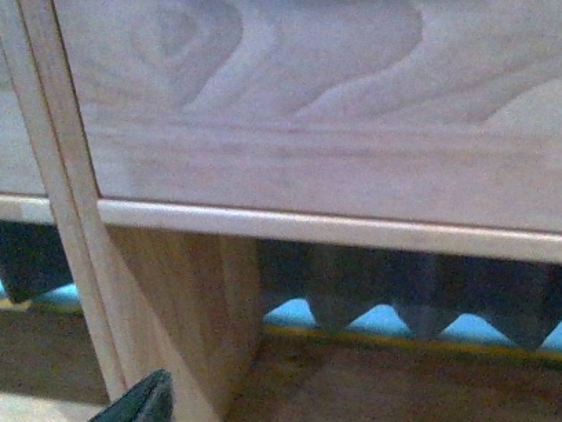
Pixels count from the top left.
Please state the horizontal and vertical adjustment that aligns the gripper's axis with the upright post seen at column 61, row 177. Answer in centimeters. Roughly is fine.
Left 20 centimeters, then down 6 centimeters.
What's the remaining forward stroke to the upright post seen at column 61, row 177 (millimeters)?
Approximately 273 millimeters.
